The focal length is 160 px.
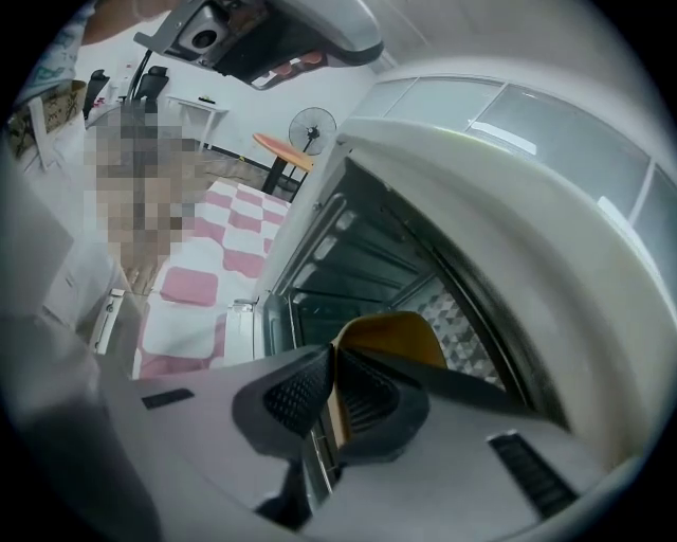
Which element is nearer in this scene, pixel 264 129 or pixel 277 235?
pixel 277 235

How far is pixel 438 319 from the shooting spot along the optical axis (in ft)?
0.762

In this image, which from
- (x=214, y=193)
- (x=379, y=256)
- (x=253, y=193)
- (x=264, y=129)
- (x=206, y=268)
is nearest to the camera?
(x=379, y=256)

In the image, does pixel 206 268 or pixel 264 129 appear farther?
pixel 264 129

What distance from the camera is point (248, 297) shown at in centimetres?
23.9

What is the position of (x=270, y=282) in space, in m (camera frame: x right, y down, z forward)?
(-0.081, 0.017, 0.179)

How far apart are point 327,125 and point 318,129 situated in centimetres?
16.1

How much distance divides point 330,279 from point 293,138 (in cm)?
282.9

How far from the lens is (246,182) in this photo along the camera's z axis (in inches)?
73.59

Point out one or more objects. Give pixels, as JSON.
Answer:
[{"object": "container", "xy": [394, 333]}]

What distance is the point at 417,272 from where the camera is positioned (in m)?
0.242

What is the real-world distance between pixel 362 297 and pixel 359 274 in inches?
2.47

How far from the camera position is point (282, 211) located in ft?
1.622

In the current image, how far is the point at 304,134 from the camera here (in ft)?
6.684

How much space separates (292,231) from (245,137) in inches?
124.85

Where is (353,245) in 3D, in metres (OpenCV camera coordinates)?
(0.016, -0.023, 0.163)

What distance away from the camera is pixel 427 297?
25.6 cm

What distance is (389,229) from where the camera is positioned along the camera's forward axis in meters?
0.158
